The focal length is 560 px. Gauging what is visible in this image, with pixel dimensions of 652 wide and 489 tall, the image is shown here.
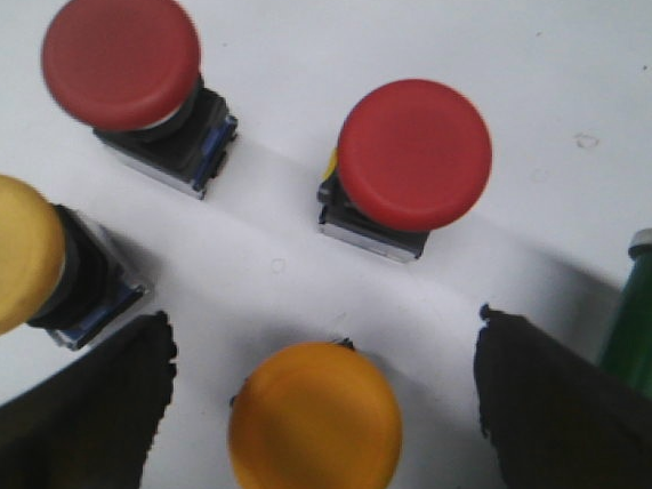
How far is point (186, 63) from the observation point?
138 millimetres

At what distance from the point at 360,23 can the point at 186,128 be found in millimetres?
94

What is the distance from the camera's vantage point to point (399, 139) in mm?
136

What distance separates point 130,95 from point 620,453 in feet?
0.40

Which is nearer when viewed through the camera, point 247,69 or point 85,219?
point 85,219

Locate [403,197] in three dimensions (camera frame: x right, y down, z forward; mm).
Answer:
(19, -11, 133)

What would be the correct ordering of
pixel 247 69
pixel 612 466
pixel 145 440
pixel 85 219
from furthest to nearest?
1. pixel 247 69
2. pixel 85 219
3. pixel 145 440
4. pixel 612 466

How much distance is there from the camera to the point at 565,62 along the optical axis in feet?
0.73

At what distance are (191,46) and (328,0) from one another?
4.06 inches

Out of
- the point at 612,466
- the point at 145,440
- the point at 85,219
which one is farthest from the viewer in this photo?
the point at 85,219

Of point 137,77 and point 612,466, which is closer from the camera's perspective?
point 612,466

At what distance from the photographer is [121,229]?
204 millimetres

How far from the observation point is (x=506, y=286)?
0.681 feet

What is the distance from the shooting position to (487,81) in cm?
22.0

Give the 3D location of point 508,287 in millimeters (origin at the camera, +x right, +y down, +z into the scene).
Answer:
(67, 16, 208)

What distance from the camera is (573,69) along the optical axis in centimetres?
22.3

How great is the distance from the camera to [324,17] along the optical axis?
222 mm

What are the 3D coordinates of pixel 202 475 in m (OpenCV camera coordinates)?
(-0.041, 0.077, 0.192)

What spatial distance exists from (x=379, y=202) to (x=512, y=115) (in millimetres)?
112

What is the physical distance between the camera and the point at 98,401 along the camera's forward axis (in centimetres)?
8.6

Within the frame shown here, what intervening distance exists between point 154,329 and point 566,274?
157 mm
